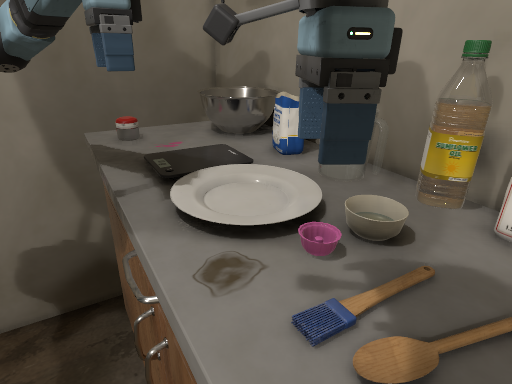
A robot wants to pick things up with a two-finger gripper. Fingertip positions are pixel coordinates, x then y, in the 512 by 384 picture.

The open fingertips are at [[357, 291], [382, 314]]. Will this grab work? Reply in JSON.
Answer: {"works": true}

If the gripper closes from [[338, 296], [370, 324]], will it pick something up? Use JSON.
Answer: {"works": true}

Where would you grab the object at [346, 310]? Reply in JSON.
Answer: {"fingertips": [[361, 289], [388, 310]]}

